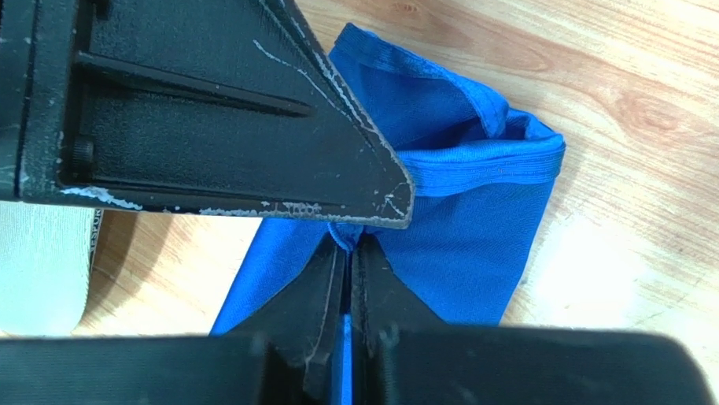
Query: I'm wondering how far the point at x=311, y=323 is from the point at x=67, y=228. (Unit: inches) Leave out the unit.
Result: 5.5
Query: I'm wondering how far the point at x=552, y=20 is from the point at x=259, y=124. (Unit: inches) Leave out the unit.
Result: 4.4
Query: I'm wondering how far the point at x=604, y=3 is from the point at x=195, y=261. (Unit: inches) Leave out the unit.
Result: 6.9
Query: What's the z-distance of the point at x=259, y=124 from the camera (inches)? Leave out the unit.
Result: 4.2
